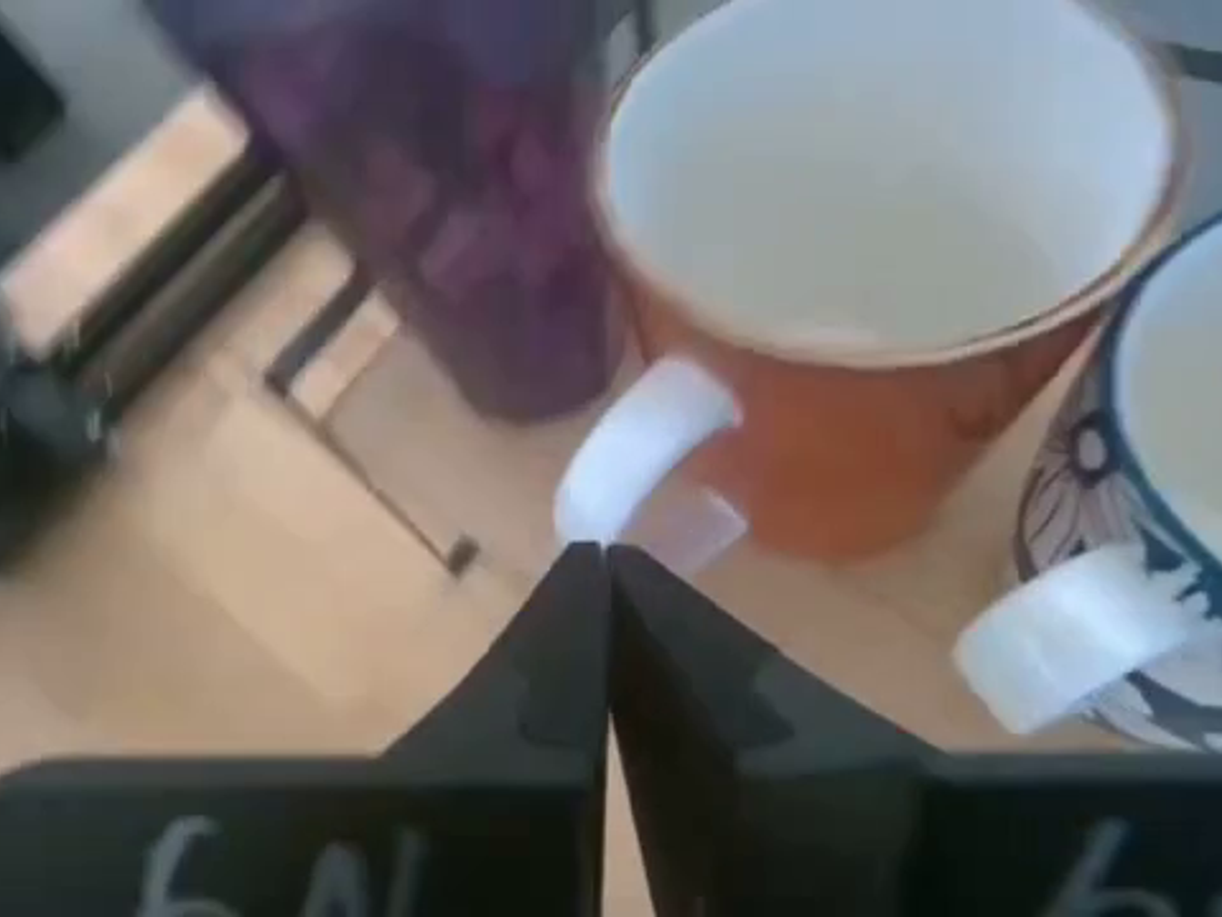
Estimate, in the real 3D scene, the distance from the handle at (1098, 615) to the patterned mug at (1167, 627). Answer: Best guess: 0.9 centimetres.
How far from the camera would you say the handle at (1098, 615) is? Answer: Roughly 11.8 centimetres from the viewpoint.
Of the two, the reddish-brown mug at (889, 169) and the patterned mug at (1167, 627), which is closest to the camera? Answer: I'd say the patterned mug.
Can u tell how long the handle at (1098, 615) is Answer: I'd guess 3.2 centimetres.
